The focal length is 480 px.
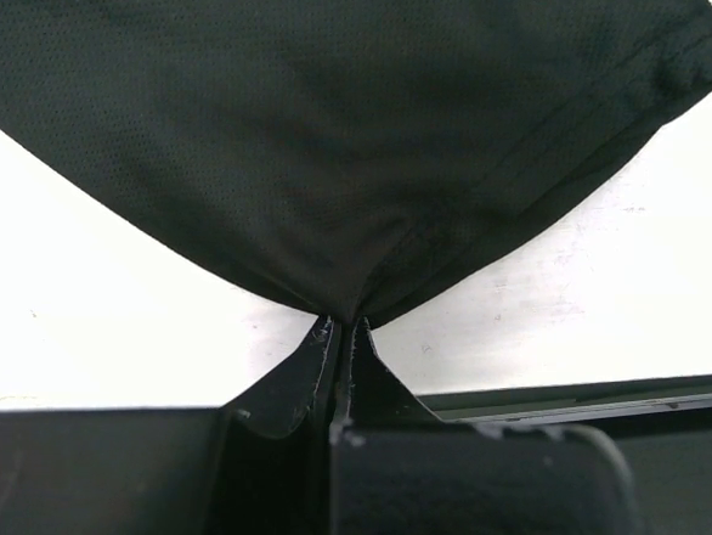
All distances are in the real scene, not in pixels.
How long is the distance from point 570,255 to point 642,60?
55mm

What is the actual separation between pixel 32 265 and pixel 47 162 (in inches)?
1.50

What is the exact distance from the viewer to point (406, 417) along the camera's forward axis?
0.245 feet

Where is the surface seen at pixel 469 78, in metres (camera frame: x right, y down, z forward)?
(0.029, -0.048, 0.121)

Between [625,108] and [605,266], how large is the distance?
1.81 inches

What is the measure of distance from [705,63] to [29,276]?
0.643 feet

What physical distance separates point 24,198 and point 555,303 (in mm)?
161

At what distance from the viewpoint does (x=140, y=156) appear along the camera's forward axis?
0.12m

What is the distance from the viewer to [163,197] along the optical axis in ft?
0.42

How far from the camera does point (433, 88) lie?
12.2 centimetres

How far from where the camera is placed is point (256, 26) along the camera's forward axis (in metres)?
0.12

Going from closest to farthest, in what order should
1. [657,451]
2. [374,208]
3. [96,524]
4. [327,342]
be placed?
1. [96,524]
2. [327,342]
3. [374,208]
4. [657,451]

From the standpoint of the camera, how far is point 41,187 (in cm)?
13.6

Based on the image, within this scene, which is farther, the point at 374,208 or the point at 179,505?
the point at 374,208

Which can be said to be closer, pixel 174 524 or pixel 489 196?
pixel 174 524

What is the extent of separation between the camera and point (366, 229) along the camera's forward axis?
137 millimetres

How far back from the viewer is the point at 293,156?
0.13m

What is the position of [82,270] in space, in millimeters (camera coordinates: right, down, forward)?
(-83, 1, 145)

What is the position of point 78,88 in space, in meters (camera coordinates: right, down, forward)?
(-0.070, -0.045, 0.121)

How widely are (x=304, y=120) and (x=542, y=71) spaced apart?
62 mm

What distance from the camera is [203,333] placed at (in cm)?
15.3

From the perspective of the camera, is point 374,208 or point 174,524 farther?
point 374,208

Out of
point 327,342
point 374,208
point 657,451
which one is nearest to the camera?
point 327,342
